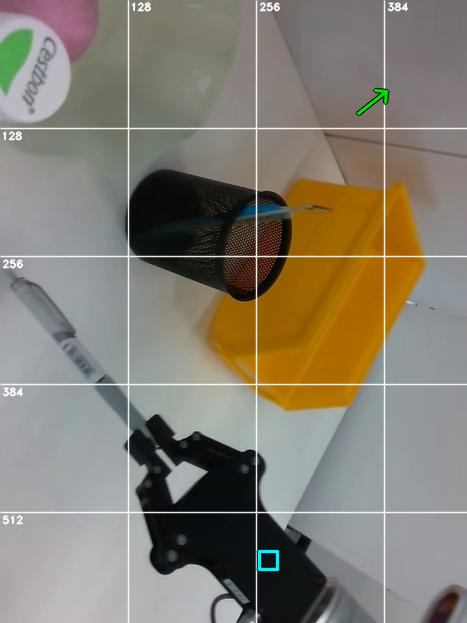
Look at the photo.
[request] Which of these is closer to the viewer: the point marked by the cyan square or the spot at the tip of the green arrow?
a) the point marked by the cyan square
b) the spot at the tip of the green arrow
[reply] a) the point marked by the cyan square
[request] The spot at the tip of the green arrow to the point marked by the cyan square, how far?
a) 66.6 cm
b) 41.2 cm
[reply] b) 41.2 cm
